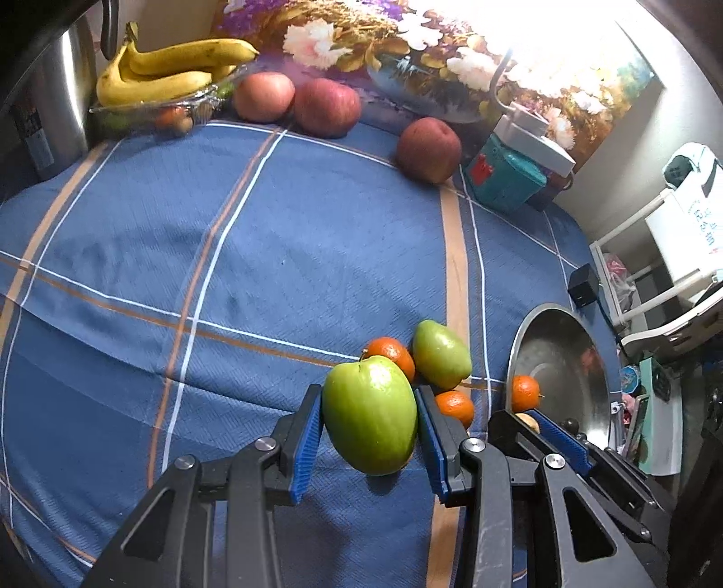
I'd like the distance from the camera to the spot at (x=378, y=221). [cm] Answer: 24.1 cm
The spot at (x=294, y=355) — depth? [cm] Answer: 17.9 cm
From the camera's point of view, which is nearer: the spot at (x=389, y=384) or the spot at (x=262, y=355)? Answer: the spot at (x=389, y=384)
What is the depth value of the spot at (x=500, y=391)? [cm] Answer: 22.5 cm
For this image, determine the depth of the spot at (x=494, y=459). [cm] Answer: 7.0 cm
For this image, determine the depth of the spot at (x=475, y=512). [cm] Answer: 5.3 cm
